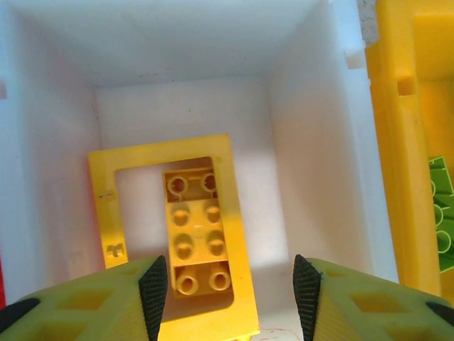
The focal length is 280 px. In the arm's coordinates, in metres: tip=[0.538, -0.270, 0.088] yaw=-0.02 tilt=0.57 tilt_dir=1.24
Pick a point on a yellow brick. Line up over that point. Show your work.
Yellow brick: pixel (195, 234)
Spot straight below the gripper: (216, 248)
Error right in the image ≈ -0.010 m
Error up in the image ≈ 0.007 m
Image right, in the arm's axes = (cos(yaw), sin(yaw)) = (cos(-0.02), sin(-0.02)) = (1.000, -0.020)
Image up, in the arm's axes = (-sin(yaw), cos(yaw)) = (0.020, 1.000)
Move = error right * image right + error up * image up = -0.010 * (1.000, -0.020) + 0.007 * (0.020, 1.000) = (-0.010, 0.007) m
Goal = tip + move = (0.538, -0.270) + (-0.010, 0.007) = (0.528, -0.263) m
Distance to move = sqrt((-0.010)^2 + 0.007^2) = 0.012 m
Already lined up (within 0.02 m)? 0.012 < 0.02, so yes
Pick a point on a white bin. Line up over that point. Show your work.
White bin: pixel (312, 143)
Spot straight below the gripper: (216, 248)
Error right in the image ≈ 0.039 m
Error up in the image ≈ 0.048 m
Image right, in the arm's axes = (cos(yaw), sin(yaw)) = (cos(-0.02), sin(-0.02)) = (1.000, -0.020)
Image up, in the arm's axes = (-sin(yaw), cos(yaw)) = (0.020, 1.000)
Move = error right * image right + error up * image up = 0.039 * (1.000, -0.020) + 0.048 * (0.020, 1.000) = (0.040, 0.047) m
Goal = tip + move = (0.538, -0.270) + (0.040, 0.047) = (0.578, -0.223) m
Distance to move = sqrt(0.040^2 + 0.047^2) = 0.062 m
Already lined up (within 0.02 m)? 0.062 >= 0.02, so no
